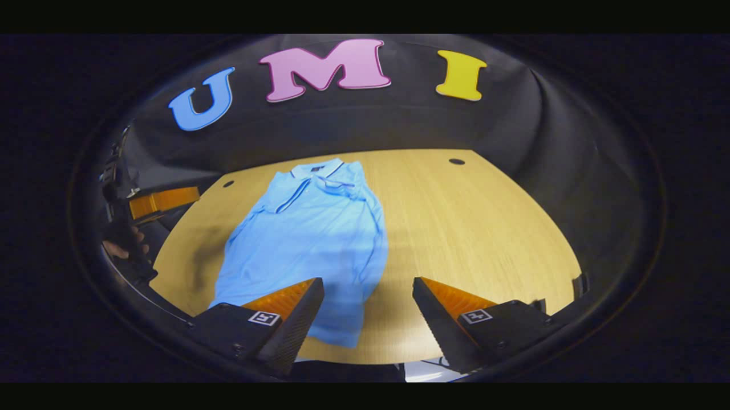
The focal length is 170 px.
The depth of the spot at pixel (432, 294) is 0.11 meters.
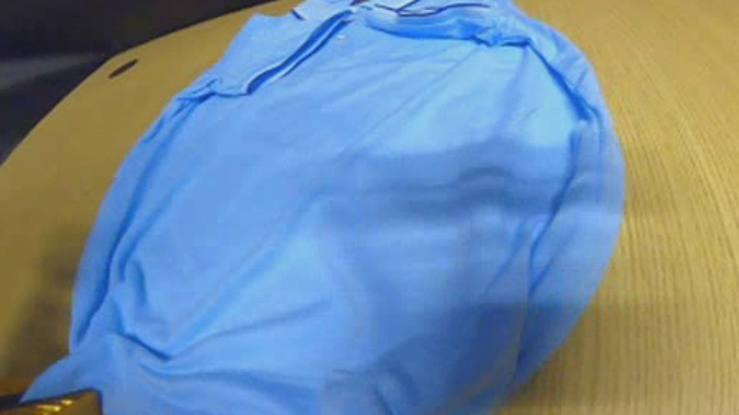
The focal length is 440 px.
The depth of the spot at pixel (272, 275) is 0.21 meters.
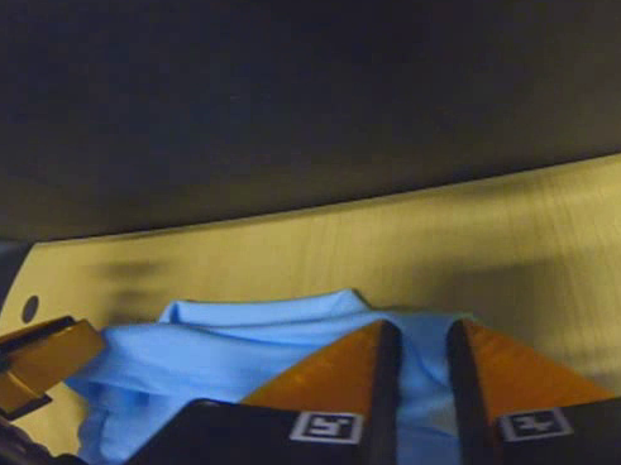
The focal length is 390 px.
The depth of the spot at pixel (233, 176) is 0.26 meters.
